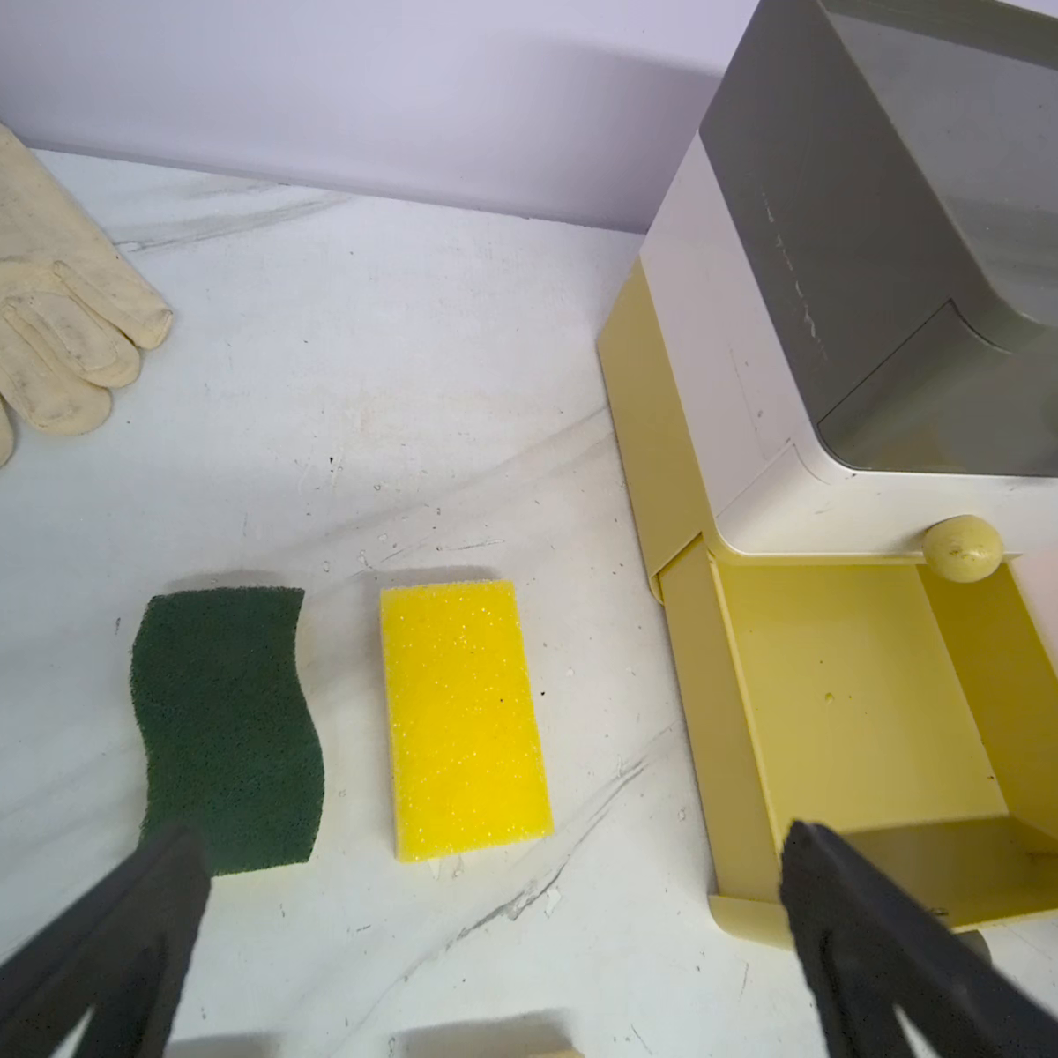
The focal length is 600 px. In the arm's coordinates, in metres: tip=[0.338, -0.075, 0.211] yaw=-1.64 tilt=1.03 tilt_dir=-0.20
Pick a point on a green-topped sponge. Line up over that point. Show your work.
Green-topped sponge: at (218, 696)
Spot straight below the gripper: (403, 885)
Gap right in the image ≈ -0.087 m
Gap up in the image ≈ 0.064 m
Image right, in the arm's axes = (cos(yaw), sin(yaw)) = (cos(-1.64), sin(-1.64)) = (-0.069, -0.998)
Image up, in the arm's axes = (-sin(yaw), cos(yaw)) = (0.998, -0.069)
Move = gap right × image right + gap up × image up = -0.087 × (-0.069, -0.998) + 0.064 × (0.998, -0.069) = (0.070, 0.082) m
Goal = tip + move = (0.338, -0.075) + (0.070, 0.082) = (0.408, 0.007) m
Length of the move = √(0.070² + 0.082²) = 0.108 m
Lined up before the move (within 0.02 m)? 0.108 ≥ 0.02, so no
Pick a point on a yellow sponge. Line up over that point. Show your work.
Yellow sponge: at (471, 795)
Spot straight below the gripper: (403, 885)
Gap right in the image ≈ 0.025 m
Gap up in the image ≈ 0.031 m
Image right, in the arm's axes = (cos(yaw), sin(yaw)) = (cos(-1.64), sin(-1.64)) = (-0.069, -0.998)
Image up, in the arm's axes = (-sin(yaw), cos(yaw)) = (0.998, -0.069)
Move = gap right × image right + gap up × image up = 0.025 × (-0.069, -0.998) + 0.031 × (0.998, -0.069) = (0.029, -0.027) m
Goal = tip + move = (0.338, -0.075) + (0.029, -0.027) = (0.367, -0.102) m
Length of the move = √(0.029² + (-0.027)²) = 0.040 m
Lined up before the move (within 0.02 m)? 0.040 ≥ 0.02, so no
